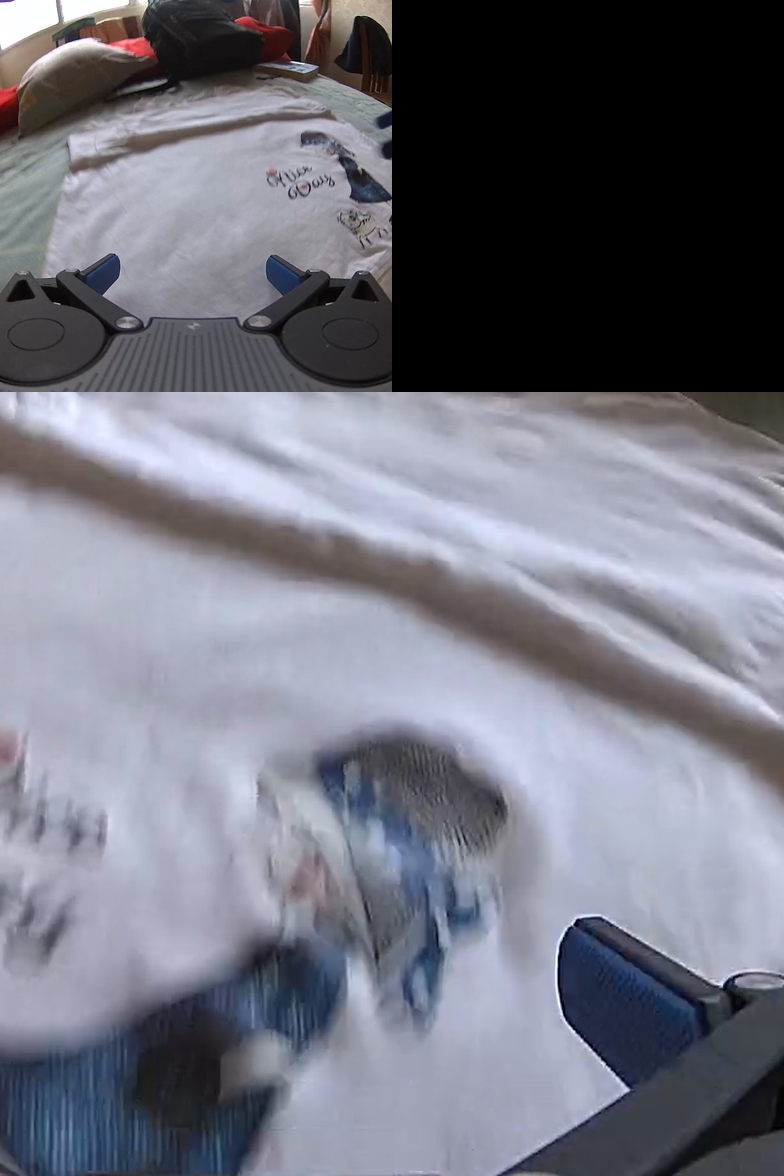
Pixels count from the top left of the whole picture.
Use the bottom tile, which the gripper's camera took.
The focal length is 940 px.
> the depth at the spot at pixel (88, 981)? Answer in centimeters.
Maybe 20.4 cm.
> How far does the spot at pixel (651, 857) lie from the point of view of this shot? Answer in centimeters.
The spot at pixel (651, 857) sits about 23.2 cm away.
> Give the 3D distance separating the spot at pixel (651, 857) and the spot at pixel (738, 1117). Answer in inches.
My estimate is 6.4 in.
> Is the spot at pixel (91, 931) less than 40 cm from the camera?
yes
